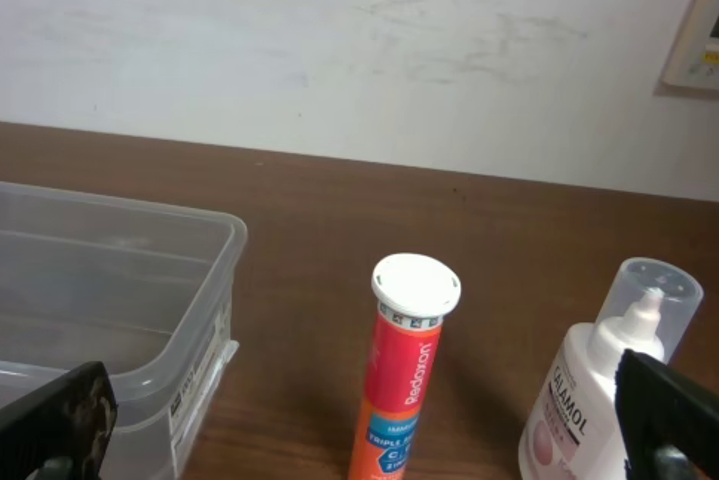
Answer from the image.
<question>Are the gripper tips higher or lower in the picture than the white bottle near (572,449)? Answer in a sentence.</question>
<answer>The gripper tips are higher in the picture.</answer>
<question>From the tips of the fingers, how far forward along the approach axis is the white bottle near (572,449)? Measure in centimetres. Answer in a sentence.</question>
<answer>The approach-axis offset between the TCP and the white bottle near (572,449) is 8.2 cm.</answer>
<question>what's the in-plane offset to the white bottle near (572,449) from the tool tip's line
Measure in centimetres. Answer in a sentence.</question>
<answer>Aiming the tool tip at the white bottle near (572,449) without moving forward requires 10.3 cm right and 11.9 cm down.</answer>
